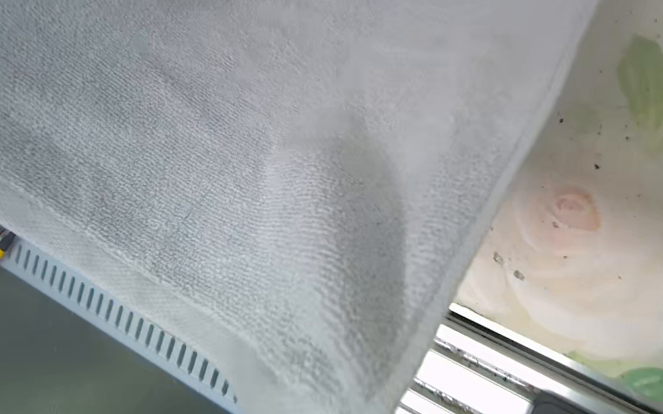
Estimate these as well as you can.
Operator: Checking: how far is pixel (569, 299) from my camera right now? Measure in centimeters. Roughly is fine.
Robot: 26 cm
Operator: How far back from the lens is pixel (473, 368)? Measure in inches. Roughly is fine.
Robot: 11 in
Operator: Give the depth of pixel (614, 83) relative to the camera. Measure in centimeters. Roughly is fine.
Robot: 24 cm
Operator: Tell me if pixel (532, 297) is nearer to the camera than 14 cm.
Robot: No
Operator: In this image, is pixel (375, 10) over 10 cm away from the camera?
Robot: Yes
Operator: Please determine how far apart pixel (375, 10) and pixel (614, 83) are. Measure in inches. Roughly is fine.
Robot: 6 in
